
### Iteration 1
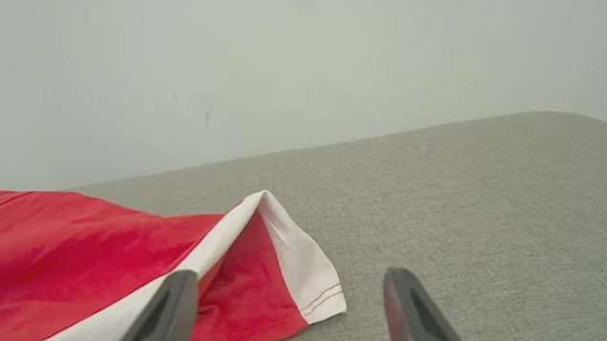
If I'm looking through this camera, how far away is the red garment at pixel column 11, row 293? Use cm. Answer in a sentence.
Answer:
The picture puts the red garment at pixel column 11, row 293 at a depth of 25.2 centimeters.

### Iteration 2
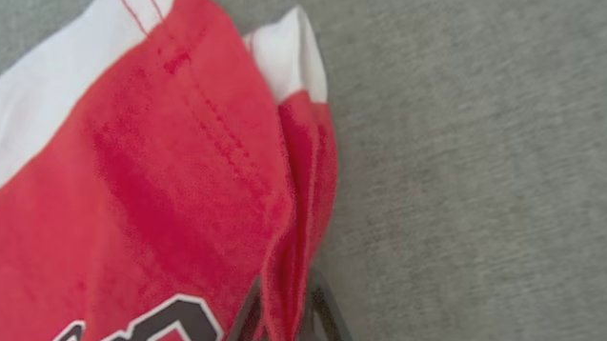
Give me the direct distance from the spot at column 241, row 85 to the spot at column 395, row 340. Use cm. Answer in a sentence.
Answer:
In the real scene, the spot at column 241, row 85 and the spot at column 395, row 340 are separated by 6.5 centimeters, point to point.
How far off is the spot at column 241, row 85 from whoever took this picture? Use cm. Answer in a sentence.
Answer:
The camera is separated from the spot at column 241, row 85 by 10.4 centimeters.
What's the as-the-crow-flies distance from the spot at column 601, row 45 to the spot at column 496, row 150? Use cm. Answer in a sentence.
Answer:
As the crow flies, the spot at column 601, row 45 to the spot at column 496, row 150 is 2.9 centimeters.
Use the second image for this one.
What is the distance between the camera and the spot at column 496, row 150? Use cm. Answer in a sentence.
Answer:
By my estimate, the spot at column 496, row 150 is 9.9 centimeters from the camera.
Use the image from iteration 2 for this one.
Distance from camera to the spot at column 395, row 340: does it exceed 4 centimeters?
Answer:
yep
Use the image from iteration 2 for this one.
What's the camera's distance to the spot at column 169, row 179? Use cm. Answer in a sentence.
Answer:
The spot at column 169, row 179 sits 10.3 centimeters from the camera.
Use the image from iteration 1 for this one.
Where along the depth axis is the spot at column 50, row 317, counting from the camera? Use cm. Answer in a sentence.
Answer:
The range from the camera to the spot at column 50, row 317 is 23.0 centimeters.
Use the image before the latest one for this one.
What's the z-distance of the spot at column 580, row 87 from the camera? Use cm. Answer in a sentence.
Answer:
The scene depth at the spot at column 580, row 87 is 63.7 centimeters.
